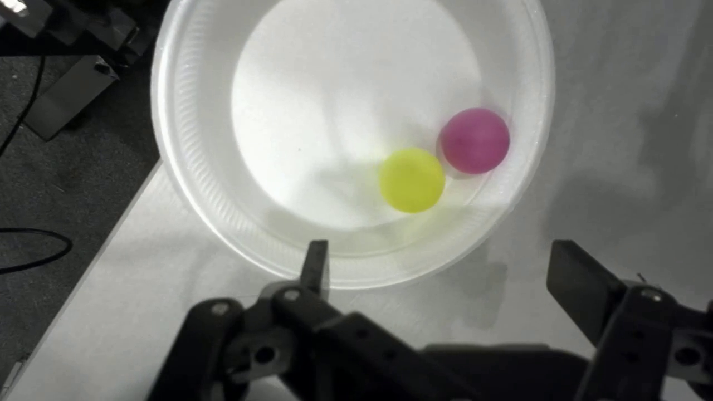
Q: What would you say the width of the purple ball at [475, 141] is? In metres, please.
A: 0.041m
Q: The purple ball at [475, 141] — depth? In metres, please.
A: 0.239m
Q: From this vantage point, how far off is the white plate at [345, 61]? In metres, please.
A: 0.239m
